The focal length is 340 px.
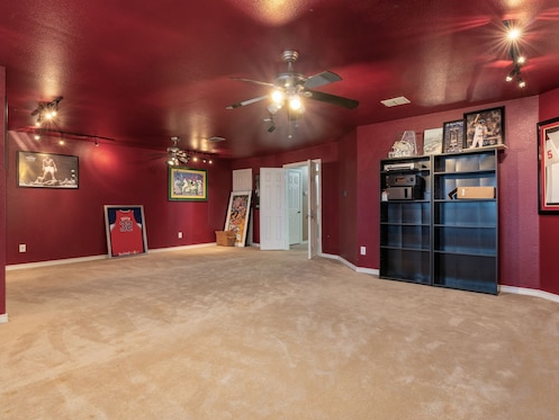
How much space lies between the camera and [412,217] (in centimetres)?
490

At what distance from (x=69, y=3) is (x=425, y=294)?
4.37m

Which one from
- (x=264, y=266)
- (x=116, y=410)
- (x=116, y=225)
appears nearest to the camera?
(x=116, y=410)

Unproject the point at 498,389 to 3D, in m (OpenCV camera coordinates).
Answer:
(1.33, 1.08, 2.00)

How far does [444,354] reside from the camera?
8.09 ft

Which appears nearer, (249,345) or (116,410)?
(116,410)

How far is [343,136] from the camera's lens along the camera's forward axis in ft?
20.7

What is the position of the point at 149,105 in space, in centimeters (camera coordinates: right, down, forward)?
(-169, -137, 448)

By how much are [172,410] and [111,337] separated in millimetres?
1333

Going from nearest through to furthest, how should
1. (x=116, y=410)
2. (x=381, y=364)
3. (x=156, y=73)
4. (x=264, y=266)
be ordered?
1. (x=116, y=410)
2. (x=381, y=364)
3. (x=156, y=73)
4. (x=264, y=266)

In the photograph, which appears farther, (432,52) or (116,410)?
(432,52)

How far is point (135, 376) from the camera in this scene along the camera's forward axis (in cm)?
227

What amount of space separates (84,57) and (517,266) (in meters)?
5.21

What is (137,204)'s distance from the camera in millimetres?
7737

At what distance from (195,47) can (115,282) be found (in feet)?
11.8

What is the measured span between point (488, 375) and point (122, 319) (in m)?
3.12

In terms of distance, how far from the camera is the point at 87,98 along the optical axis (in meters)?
4.26

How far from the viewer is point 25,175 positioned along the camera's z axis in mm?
6191

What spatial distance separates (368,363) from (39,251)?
6.33 m

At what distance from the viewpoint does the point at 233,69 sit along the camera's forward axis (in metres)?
3.26

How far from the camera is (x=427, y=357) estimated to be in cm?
242

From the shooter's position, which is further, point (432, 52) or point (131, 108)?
point (131, 108)

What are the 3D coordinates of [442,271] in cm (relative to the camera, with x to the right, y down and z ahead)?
(224, 84, 454)
